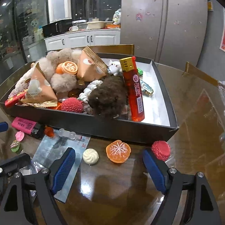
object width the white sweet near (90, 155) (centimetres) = 2
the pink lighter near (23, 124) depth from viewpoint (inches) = 5
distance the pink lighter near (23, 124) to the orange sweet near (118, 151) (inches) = 6
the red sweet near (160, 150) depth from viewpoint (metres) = 0.10
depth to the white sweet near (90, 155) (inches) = 4
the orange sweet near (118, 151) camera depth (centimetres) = 11
